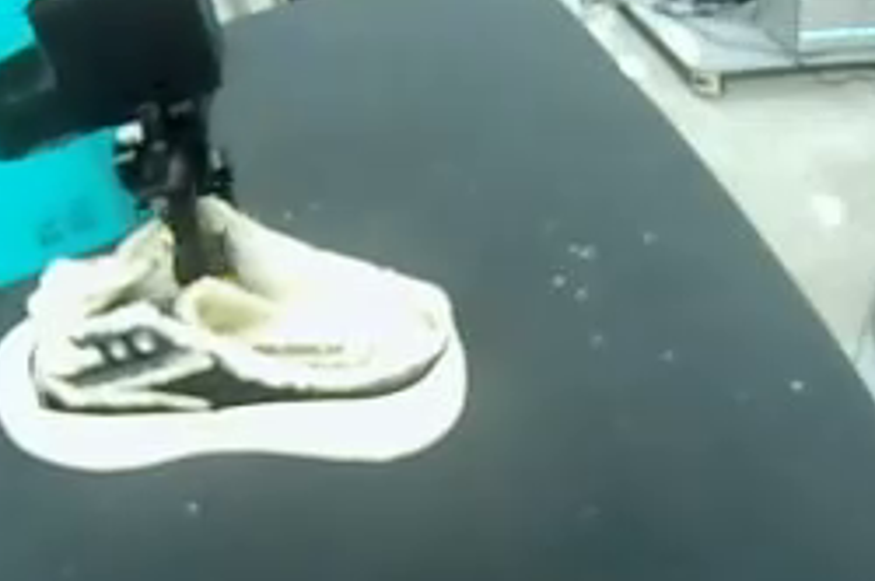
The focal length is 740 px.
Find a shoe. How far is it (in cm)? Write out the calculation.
Pixel: (320, 341)
Edge pixels: (219, 200), (228, 448)
Size in the image = √((228 - 219)² + (448 - 200)²) = 248 px
Actual size ≈ 11.8 cm
Depth = focal length × actual size / size in the image = 740 × 11.8 / 248 = 35.2 cm
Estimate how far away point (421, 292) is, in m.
0.331
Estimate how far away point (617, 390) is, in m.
0.331
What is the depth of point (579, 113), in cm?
48.4
